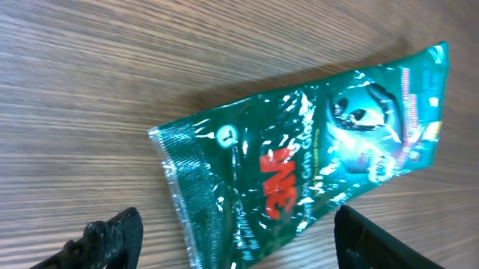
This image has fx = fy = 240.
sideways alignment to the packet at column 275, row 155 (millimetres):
26 right
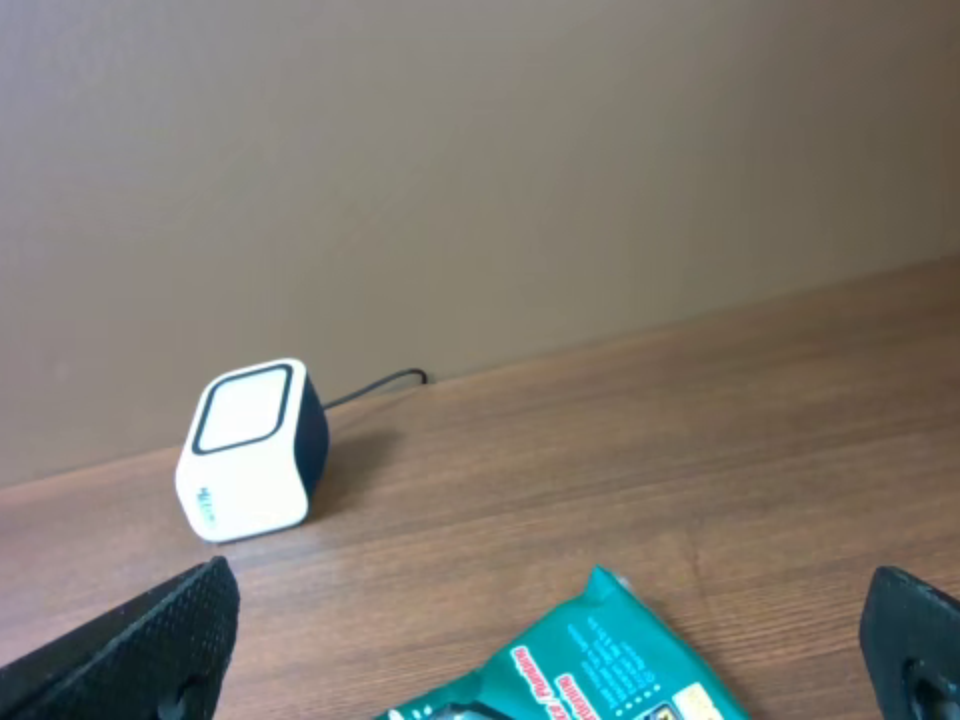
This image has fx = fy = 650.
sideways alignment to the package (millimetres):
20 right
